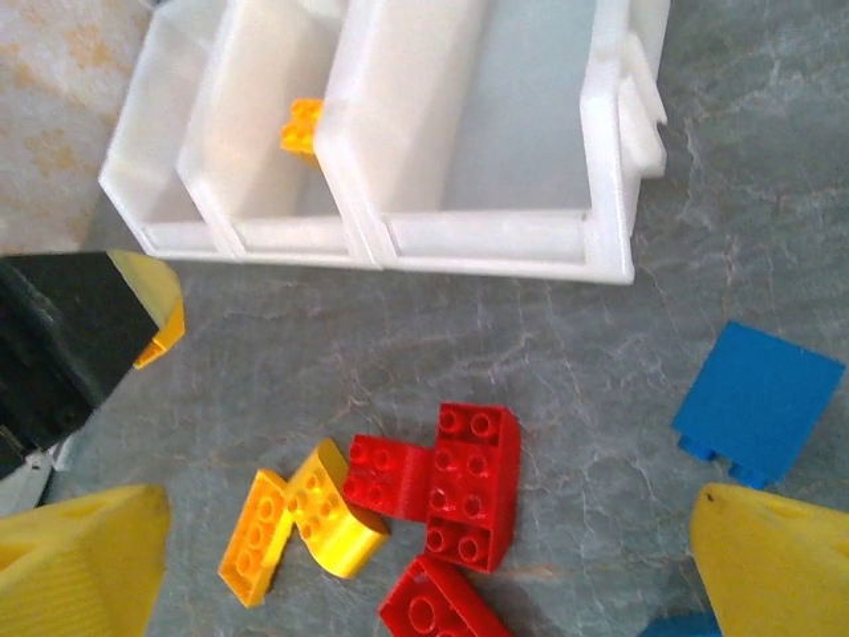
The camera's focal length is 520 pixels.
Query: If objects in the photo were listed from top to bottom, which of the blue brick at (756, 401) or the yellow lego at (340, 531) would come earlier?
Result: The blue brick.
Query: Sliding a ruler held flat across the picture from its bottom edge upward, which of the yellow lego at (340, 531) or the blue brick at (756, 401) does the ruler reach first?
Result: The yellow lego.
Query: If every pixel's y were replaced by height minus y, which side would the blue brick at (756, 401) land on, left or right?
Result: Right.
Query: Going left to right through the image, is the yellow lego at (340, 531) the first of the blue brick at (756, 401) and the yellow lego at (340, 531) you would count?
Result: Yes.
